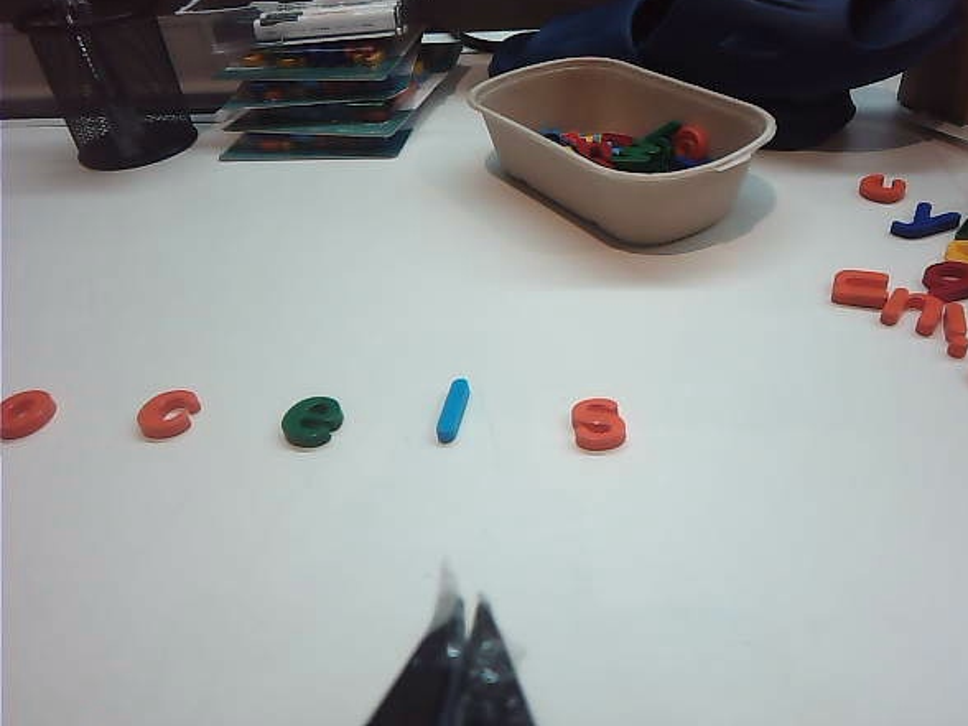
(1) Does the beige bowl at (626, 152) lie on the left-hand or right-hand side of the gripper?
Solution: right
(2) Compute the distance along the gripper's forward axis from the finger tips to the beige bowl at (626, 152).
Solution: approx. 0.373 m
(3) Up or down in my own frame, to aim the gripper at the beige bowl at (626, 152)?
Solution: down
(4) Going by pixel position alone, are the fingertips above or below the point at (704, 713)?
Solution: above
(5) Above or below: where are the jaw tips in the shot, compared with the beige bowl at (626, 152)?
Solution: below
